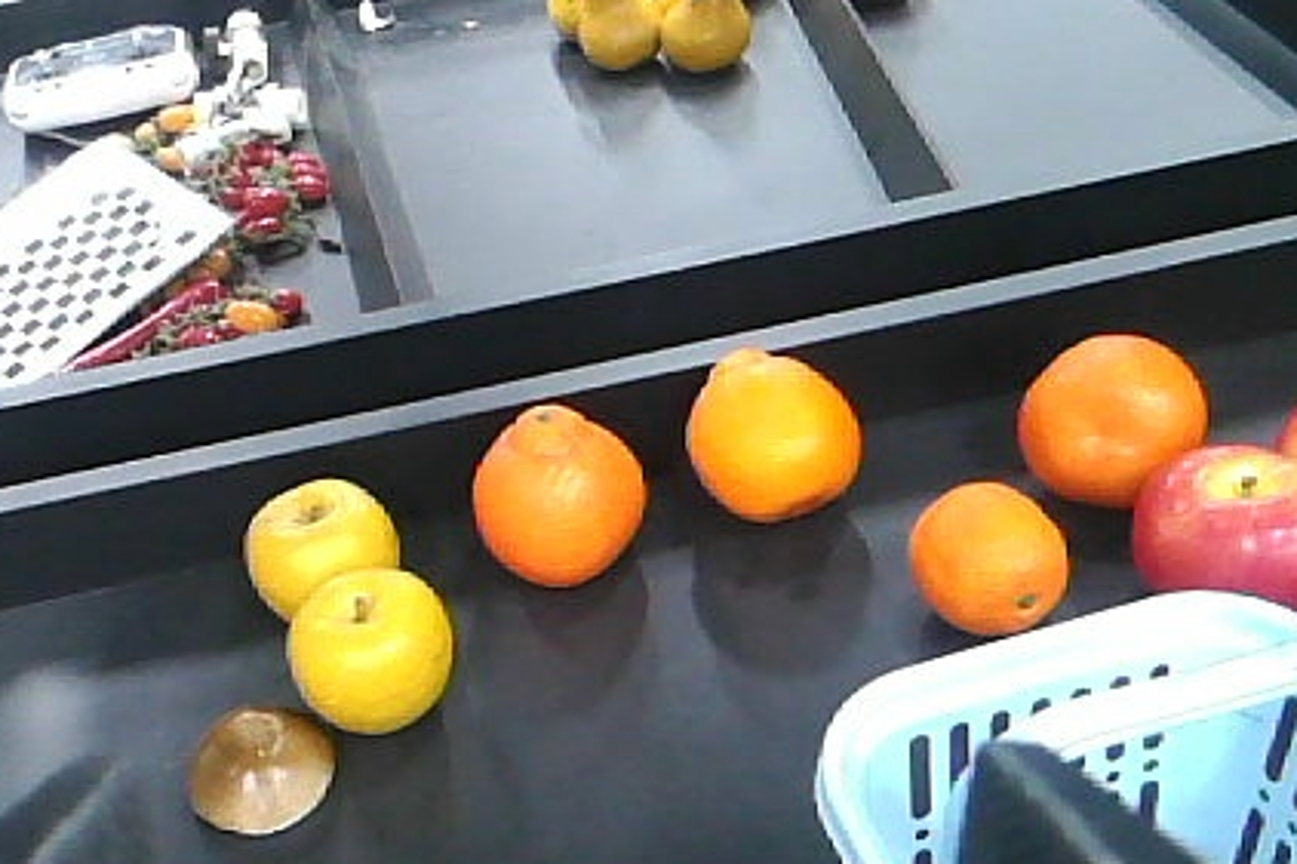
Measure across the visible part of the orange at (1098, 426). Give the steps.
Physical size ≈ 9.1 cm
Endpoints: (1040, 479), (1177, 355)
Apparent size = √((1177 - 1040)² + (479 - 355)²) = 185 px
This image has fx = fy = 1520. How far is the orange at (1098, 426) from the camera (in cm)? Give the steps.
Depth = focal length × physical size / apparent size = 1520 × 9.1 / 185 = 74.8 cm
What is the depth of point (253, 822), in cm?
71.6
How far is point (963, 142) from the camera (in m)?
1.148
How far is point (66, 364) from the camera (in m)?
1.031
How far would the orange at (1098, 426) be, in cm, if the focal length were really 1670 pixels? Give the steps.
Depth = focal length × physical size / apparent size = 1670 × 9.1 / 185 = 82.1 cm
